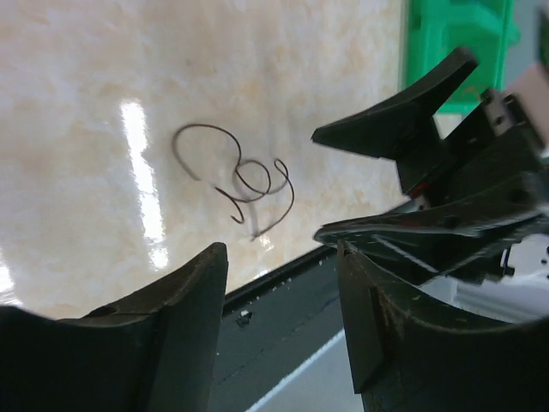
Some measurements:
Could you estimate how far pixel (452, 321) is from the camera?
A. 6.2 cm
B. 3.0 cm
A. 6.2 cm
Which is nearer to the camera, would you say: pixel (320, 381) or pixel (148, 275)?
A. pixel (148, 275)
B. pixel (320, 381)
A. pixel (148, 275)
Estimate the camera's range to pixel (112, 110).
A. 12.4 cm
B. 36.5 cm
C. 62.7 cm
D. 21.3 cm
D. 21.3 cm
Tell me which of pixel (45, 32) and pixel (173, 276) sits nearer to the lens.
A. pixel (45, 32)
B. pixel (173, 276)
B. pixel (173, 276)
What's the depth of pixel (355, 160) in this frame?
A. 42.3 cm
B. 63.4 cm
A. 42.3 cm
